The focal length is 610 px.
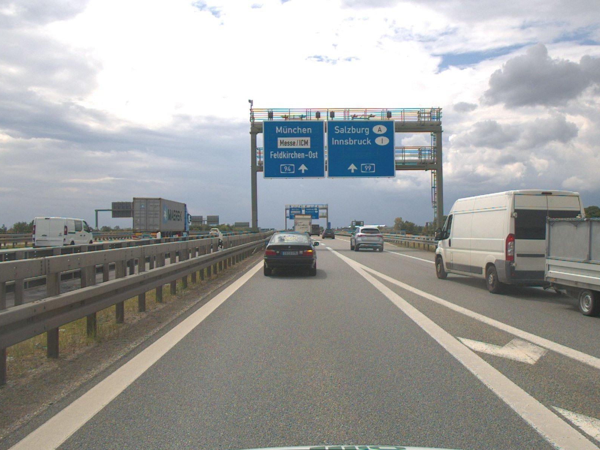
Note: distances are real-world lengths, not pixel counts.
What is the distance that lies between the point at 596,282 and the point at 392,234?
4986 centimetres

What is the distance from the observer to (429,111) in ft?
159

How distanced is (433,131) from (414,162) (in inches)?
114

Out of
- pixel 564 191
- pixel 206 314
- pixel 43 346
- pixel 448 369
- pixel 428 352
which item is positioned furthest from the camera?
pixel 564 191

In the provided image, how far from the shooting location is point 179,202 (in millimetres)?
62887

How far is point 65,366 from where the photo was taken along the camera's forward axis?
700 centimetres

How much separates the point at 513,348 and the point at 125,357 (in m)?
4.80

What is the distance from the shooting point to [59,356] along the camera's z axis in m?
7.47

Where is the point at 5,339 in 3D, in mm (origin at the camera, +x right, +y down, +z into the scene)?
(-2562, 950, 5394)

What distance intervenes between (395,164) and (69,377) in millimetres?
41974

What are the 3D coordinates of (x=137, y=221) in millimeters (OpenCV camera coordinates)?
(-14169, -341, 53498)

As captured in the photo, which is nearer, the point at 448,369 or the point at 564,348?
the point at 448,369

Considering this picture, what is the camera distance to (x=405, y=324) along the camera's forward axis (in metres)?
9.47

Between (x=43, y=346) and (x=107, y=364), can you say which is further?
(x=43, y=346)

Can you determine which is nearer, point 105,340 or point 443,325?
point 105,340

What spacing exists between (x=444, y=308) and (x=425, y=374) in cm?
528

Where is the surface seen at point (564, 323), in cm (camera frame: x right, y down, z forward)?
(441, 157, 995)

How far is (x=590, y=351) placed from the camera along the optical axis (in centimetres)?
754

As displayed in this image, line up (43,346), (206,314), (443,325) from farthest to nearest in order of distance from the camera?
(206,314)
(443,325)
(43,346)

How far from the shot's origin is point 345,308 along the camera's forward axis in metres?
11.5

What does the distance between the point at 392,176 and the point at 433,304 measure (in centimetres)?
3537

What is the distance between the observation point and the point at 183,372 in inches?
255

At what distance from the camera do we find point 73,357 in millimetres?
7474
